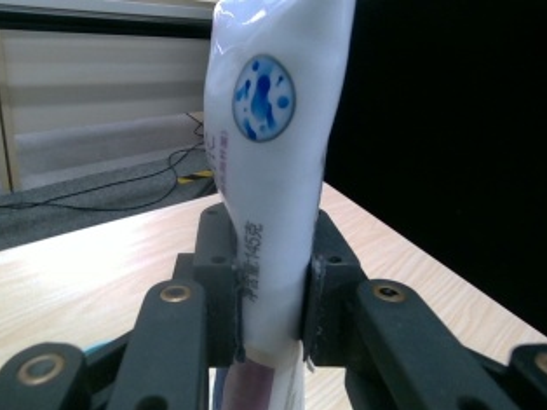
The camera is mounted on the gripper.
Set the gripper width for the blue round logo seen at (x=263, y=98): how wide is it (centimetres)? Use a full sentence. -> The physical width of the blue round logo seen at (x=263, y=98) comes out to 1.1cm.
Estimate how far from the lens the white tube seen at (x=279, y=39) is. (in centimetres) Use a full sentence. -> Relative to the camera, the white tube seen at (x=279, y=39) sits at a depth of 6.2cm.
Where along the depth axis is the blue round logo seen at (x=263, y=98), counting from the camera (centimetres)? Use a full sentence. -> Seen from the camera, the blue round logo seen at (x=263, y=98) lies at a depth of 6.7cm.
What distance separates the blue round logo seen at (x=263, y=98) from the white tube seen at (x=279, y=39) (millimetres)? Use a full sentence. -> From the blue round logo seen at (x=263, y=98) to the white tube seen at (x=279, y=39) it is 10mm.
